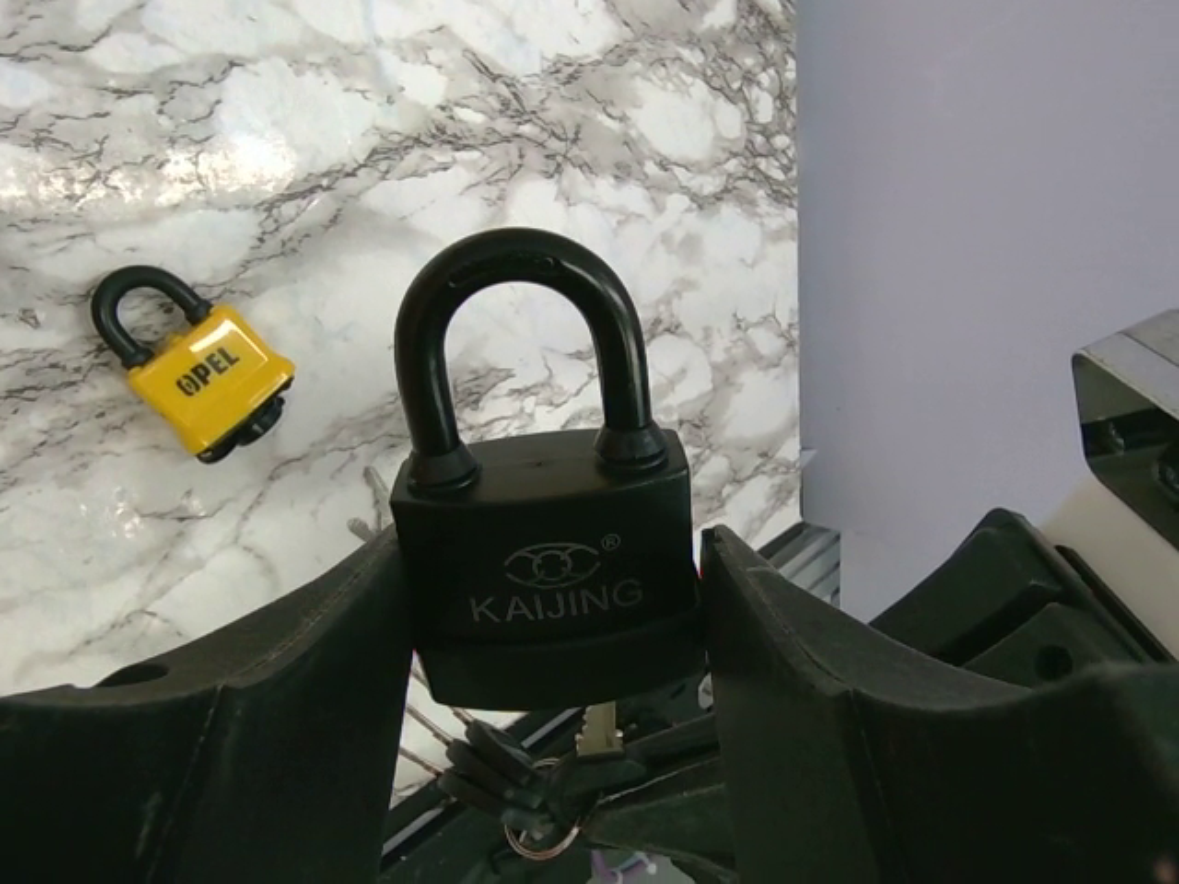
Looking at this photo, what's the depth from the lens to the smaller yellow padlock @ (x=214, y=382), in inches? About 10.1 in.
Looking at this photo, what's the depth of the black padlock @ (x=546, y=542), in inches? About 4.8 in.
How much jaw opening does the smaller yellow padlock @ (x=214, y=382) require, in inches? About 1.7 in.
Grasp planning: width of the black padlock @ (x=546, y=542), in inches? About 2.0 in.
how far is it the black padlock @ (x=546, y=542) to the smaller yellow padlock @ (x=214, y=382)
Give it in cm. About 19.0 cm.
